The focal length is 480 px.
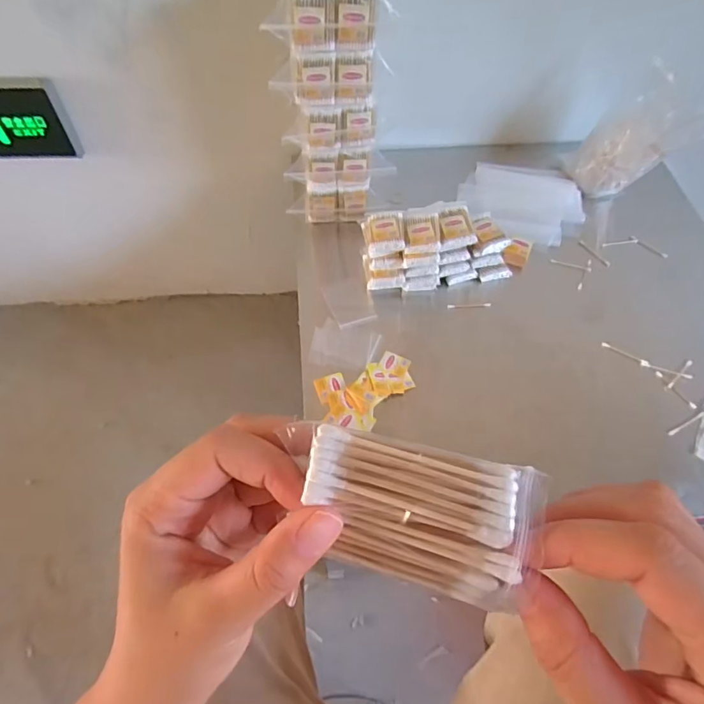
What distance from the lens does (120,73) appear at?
0.84 m

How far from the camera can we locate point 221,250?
4.131 feet

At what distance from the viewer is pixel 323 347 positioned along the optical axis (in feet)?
2.45

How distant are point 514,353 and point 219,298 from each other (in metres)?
0.87

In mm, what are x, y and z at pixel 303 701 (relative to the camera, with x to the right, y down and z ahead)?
(-47, 339, 466)

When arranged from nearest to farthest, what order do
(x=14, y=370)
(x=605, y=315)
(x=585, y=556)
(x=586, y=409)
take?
(x=585, y=556) < (x=586, y=409) < (x=605, y=315) < (x=14, y=370)

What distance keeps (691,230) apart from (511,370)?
1.682ft

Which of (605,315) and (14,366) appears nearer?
(605,315)

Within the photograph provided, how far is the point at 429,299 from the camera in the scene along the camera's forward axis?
0.83m

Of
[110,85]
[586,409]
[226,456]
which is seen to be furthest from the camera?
[110,85]

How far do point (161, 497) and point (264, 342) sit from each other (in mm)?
1099

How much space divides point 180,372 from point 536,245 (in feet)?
2.91

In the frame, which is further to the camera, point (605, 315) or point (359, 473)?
point (605, 315)

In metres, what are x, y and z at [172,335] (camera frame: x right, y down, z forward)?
(-0.471, -0.043, 1.263)

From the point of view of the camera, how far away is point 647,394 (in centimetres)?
70.6

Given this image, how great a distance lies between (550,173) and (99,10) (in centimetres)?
82.8

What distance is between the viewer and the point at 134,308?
128.8 centimetres

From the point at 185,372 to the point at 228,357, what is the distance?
0.11m

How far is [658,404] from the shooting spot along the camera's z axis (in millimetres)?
702

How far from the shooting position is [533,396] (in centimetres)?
69.9

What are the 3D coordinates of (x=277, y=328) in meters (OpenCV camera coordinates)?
(-0.197, -0.064, 1.277)

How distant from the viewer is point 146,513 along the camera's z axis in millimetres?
180
